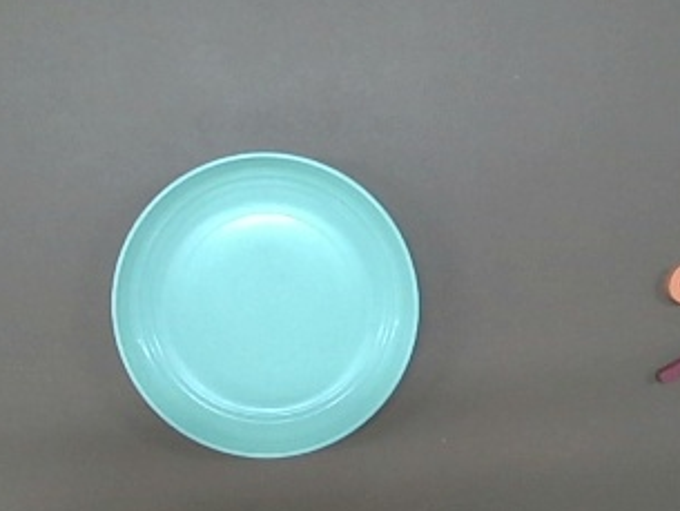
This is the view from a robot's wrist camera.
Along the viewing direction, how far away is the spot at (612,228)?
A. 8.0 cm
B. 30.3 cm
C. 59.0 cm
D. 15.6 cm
C.
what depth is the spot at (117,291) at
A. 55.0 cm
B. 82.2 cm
A.
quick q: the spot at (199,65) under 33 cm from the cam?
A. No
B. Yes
A.
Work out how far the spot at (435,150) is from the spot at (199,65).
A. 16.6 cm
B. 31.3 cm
A.
